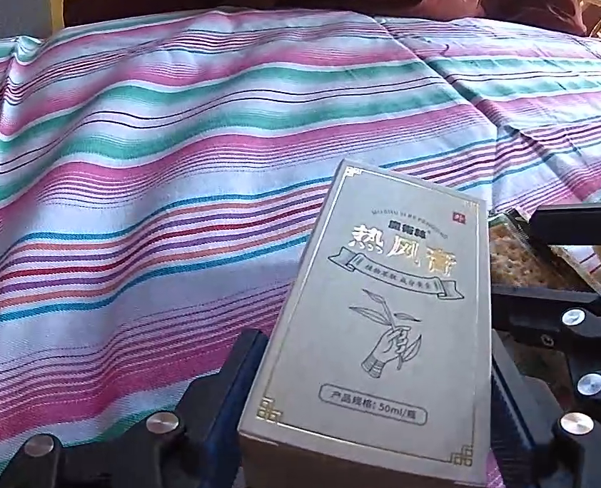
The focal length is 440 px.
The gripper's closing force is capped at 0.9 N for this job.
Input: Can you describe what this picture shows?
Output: A black gripper is around a pale box with gold and dark Chinese lettering, above a cloth with colourful stripes.
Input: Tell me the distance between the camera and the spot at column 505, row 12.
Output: It's about 0.505 meters away.
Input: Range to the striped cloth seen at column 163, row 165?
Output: It's roughly 0.197 meters from the lens.
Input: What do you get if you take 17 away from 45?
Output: 28
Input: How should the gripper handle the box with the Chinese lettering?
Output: Hold it by its sides with a gentle, steady grip so the carton isn't crushed.
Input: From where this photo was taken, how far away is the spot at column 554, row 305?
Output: Its depth is about 0.119 meters.
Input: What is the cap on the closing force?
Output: 0.9 N
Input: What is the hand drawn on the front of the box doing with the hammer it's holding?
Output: It's holding a leafy sprig, not a hammer.
